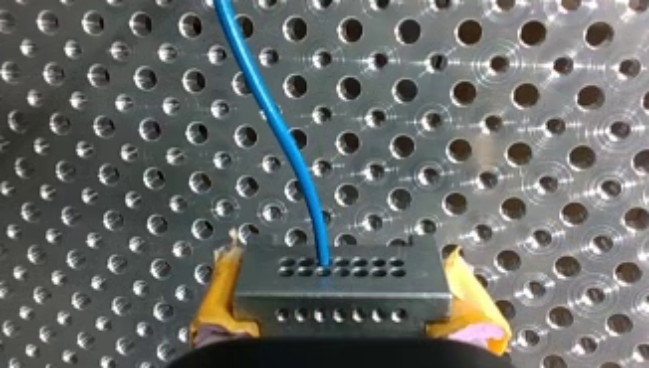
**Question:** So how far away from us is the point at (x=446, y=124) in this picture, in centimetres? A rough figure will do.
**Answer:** 21

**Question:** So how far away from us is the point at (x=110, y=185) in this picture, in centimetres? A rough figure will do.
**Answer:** 25

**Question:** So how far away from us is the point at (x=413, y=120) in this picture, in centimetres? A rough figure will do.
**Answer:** 21

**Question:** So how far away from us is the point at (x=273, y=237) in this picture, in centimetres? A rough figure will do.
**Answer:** 24

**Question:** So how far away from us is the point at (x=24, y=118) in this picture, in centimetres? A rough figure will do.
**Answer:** 25

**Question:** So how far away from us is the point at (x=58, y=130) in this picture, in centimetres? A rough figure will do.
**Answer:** 25

